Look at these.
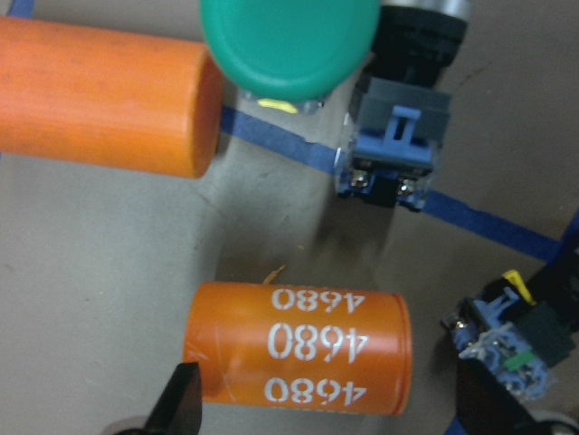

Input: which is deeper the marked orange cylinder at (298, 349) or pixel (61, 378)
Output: pixel (61, 378)
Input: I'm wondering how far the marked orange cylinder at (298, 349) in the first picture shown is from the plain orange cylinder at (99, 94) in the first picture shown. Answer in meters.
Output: 0.10m
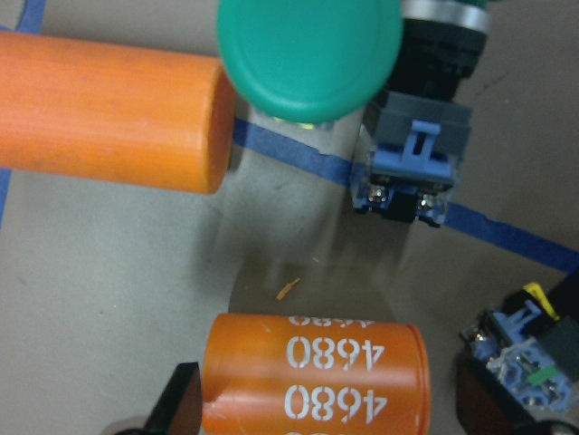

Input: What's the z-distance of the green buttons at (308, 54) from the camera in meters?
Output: 0.09m
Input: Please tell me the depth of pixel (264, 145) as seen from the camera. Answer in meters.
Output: 0.17m
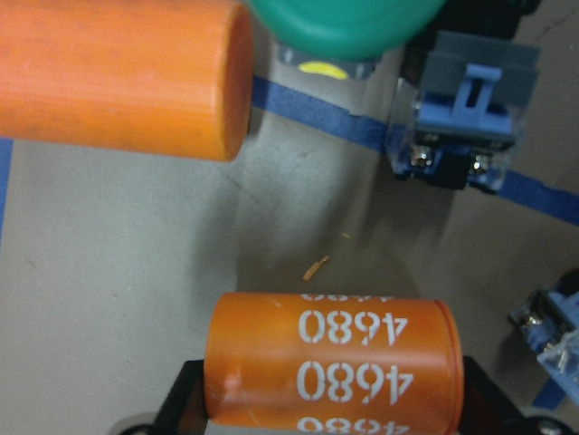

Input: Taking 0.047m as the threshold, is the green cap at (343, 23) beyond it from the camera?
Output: yes
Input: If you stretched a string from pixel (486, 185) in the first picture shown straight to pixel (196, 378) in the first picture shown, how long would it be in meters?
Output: 0.13m
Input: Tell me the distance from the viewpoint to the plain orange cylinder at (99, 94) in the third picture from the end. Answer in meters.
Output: 0.13m
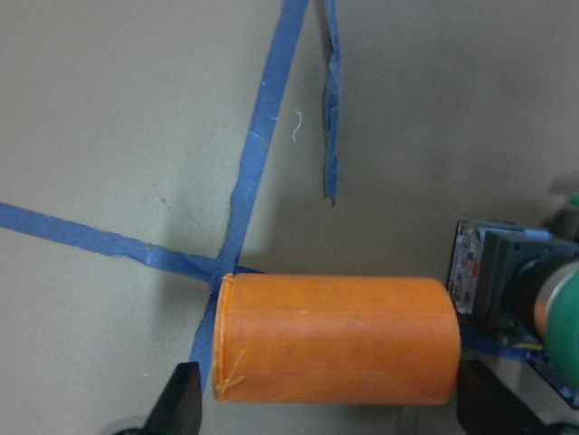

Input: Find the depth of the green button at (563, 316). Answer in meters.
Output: 0.10m
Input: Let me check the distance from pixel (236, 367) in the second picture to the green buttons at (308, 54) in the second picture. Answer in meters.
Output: 0.10m
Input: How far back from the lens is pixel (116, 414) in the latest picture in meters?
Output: 0.18m
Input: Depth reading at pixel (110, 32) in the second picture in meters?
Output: 0.16m
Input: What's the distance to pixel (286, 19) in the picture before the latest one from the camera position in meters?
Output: 0.07m
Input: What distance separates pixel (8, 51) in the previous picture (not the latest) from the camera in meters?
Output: 0.11m
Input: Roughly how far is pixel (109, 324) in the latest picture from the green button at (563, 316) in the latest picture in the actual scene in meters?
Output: 0.16m
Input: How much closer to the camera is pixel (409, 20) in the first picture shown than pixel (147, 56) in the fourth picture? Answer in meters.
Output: 0.04m
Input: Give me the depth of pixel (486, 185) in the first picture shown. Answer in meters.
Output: 0.17m
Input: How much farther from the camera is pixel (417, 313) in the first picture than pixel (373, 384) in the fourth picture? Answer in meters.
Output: 0.05m
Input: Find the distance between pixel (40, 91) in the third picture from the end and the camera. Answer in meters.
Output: 0.12m
